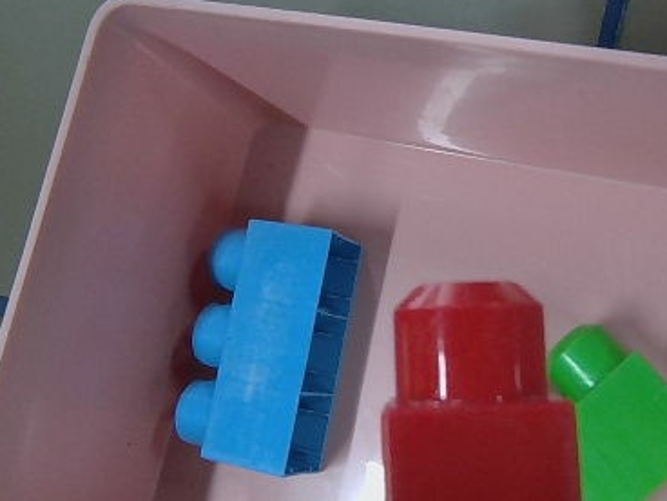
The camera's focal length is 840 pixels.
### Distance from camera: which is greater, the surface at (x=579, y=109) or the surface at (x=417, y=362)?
The surface at (x=579, y=109)

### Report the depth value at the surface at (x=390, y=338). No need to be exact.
Approximately 0.35 meters

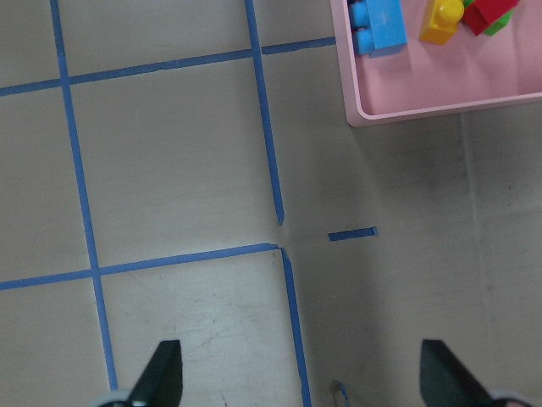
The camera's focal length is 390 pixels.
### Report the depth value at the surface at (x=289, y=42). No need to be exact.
Approximately 0.48 meters

